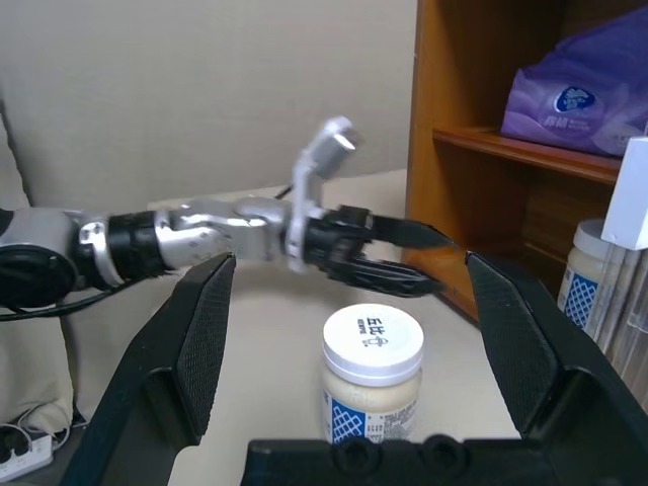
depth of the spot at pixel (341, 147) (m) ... 0.296
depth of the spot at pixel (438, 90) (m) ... 0.379
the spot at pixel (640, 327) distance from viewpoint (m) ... 0.238
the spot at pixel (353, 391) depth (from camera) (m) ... 0.207
